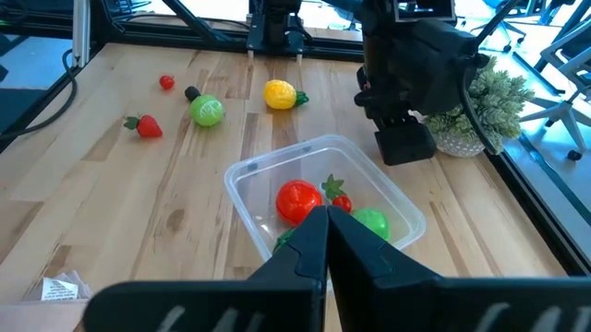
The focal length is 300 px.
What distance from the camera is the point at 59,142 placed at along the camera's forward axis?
422 mm

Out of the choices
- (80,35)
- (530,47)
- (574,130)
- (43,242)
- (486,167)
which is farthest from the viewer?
(530,47)

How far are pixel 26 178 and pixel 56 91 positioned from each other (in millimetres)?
203

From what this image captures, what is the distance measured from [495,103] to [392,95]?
0.175 metres

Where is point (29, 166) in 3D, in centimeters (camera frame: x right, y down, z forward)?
(-35.7, 0.0, 38.6)

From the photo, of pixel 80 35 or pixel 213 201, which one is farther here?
pixel 80 35

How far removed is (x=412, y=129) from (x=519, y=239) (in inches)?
8.51

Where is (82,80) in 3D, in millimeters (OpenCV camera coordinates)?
(-396, -155, 534)

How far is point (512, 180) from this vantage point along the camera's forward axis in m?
0.464

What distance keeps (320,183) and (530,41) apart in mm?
4433

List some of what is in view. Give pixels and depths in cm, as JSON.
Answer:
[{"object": "red tomato", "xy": [297, 199], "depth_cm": 34.6}]

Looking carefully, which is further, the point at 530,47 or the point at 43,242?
the point at 530,47

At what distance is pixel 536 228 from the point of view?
415 mm

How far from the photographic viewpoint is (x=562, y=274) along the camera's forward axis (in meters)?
0.367

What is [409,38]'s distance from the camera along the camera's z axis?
11.60 inches

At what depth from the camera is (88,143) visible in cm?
42.7

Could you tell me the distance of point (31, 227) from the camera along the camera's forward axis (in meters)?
0.329

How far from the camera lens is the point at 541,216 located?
0.411 m
